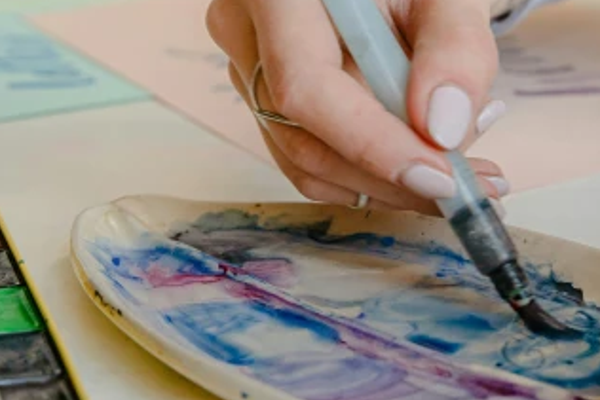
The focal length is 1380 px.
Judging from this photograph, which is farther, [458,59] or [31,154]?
[31,154]

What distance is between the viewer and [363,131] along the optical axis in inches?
16.9

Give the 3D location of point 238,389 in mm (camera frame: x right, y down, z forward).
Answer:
(-15, 49, 366)

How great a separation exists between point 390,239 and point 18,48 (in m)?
0.32

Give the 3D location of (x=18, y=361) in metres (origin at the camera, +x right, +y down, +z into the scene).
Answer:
(-0.07, 0.04, 0.37)

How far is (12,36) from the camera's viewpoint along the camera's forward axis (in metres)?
0.74

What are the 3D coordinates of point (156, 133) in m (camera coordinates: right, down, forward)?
(-0.06, -0.03, 0.59)

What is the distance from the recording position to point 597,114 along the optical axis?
0.60 m

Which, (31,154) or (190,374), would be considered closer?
(190,374)

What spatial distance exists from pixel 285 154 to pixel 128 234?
0.20 ft

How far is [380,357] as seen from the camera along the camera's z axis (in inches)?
15.1

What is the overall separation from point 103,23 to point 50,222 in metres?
0.26

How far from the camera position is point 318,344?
1.28 ft

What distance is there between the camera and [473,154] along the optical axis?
1.82ft

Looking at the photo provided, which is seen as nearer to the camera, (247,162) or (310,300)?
(310,300)

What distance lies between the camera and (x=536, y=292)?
0.42 metres

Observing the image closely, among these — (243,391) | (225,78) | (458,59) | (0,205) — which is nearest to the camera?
(243,391)

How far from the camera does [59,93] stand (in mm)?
641

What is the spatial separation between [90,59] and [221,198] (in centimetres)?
19

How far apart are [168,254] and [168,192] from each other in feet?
0.28

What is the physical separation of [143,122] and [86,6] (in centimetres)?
20

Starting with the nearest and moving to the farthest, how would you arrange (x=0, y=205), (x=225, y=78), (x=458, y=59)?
1. (x=458, y=59)
2. (x=0, y=205)
3. (x=225, y=78)

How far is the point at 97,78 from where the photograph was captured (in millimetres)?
661
